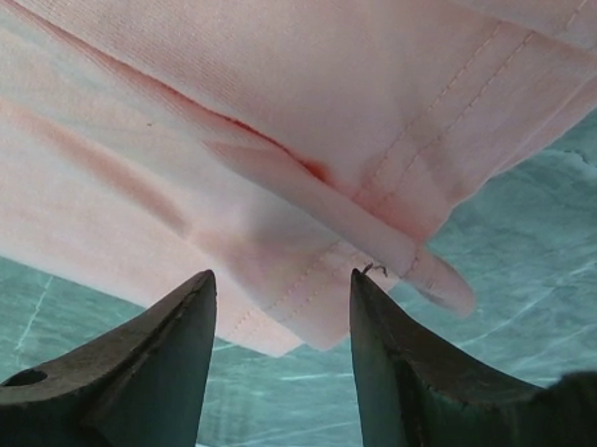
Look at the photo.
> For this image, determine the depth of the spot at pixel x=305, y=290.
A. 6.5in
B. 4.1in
A
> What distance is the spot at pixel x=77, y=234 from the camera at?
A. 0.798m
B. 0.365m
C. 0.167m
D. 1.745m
C
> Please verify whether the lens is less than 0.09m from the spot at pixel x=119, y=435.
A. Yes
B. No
A
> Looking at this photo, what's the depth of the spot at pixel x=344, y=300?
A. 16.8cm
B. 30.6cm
A
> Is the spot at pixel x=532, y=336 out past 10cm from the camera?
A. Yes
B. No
A
